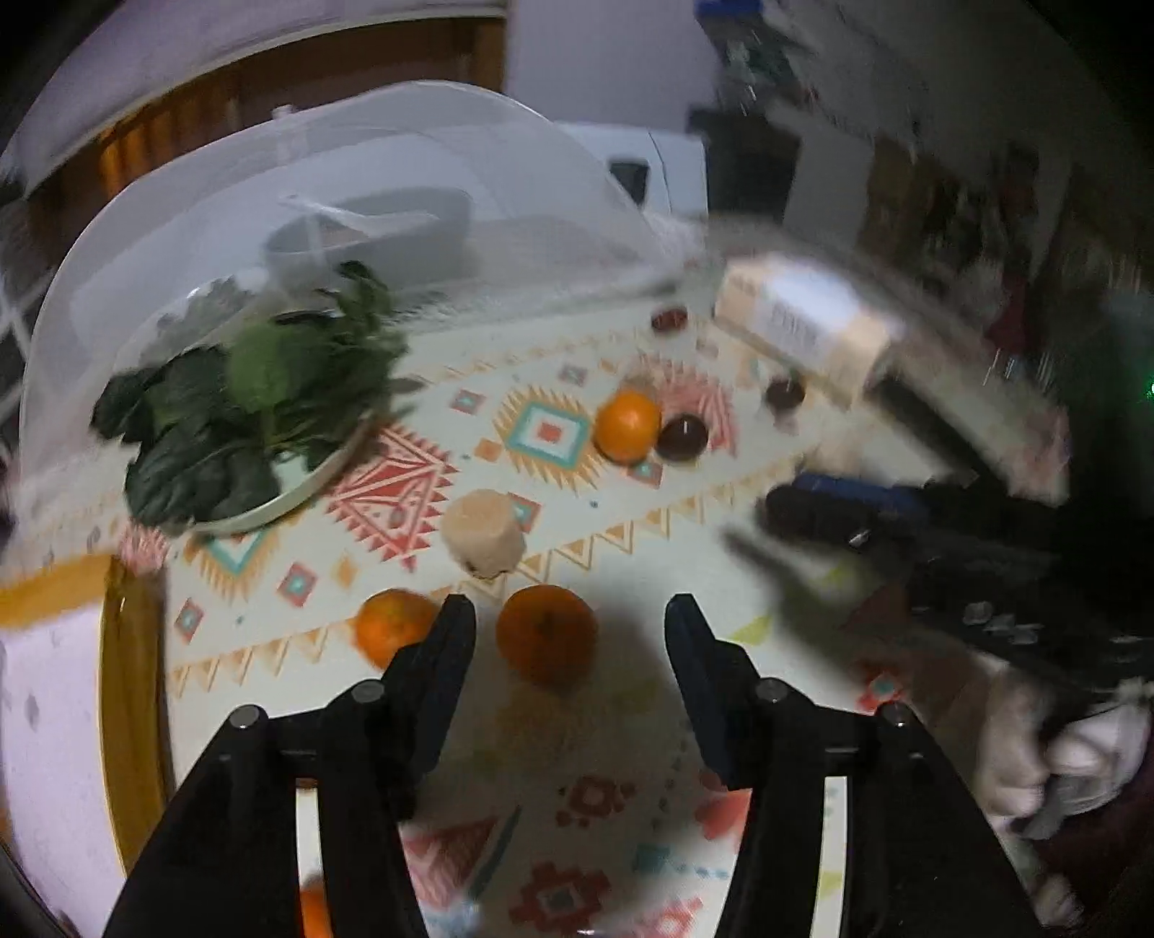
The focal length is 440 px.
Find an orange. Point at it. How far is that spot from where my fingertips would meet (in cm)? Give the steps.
Where the fingertips would meet: at (571, 605), depth ≈ 13.1 cm
Orange: at (547, 633), depth ≈ 14.2 cm
Forward = object depth - fingertip depth = 14.2 - 13.1 = 1.1 cm
Right of the fingertips ≈ -0.8 cm
Down from the fingertips ≈ 1.3 cm
Straight-line distance = √(forward² + right² + down²) = √(1.1² + (-0.8)² + 1.3²) = 1.9 cm
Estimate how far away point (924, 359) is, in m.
0.373
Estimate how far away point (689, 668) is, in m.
0.095
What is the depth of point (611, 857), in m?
0.116
